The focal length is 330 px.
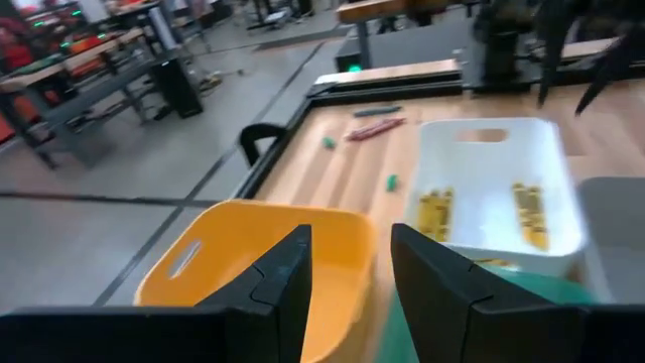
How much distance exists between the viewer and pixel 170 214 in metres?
2.055

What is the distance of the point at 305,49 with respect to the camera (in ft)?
13.894

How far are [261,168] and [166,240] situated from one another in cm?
157.5

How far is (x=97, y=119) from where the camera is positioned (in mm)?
3283

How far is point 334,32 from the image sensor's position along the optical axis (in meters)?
4.453

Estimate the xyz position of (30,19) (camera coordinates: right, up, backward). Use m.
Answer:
(-2.691, 1.506, -2.967)

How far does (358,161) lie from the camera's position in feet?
1.689

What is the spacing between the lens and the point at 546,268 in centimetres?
23.0

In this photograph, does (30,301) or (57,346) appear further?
(30,301)

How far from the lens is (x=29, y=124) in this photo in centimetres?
298.4

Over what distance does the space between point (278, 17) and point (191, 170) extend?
4.022 metres

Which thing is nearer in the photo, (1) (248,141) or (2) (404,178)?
(2) (404,178)

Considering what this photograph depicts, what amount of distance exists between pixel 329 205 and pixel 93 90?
348.4 cm

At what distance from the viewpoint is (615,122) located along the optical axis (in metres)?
0.440

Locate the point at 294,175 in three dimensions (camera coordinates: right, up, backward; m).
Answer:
(-0.048, 0.013, -0.525)

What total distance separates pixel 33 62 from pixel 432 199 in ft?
12.411

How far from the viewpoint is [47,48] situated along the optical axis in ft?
9.799

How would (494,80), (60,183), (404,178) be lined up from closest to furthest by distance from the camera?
(404,178)
(494,80)
(60,183)

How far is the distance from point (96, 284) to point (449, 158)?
6.414 ft

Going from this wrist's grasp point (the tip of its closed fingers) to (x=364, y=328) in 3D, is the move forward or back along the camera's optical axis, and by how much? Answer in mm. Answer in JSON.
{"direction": "forward", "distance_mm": 167}

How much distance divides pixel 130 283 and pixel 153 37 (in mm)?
3302

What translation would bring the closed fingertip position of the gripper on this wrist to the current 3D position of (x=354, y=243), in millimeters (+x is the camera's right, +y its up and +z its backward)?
(19, -40, -216)

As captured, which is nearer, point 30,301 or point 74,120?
point 30,301

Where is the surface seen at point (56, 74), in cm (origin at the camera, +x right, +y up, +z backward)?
(-231.5, 95.2, -279.2)

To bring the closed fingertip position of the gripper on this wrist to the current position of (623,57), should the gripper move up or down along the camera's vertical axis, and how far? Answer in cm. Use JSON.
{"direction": "up", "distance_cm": 12.4}

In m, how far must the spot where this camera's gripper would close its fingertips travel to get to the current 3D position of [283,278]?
0.046

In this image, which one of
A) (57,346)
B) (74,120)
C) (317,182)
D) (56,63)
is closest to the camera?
(57,346)
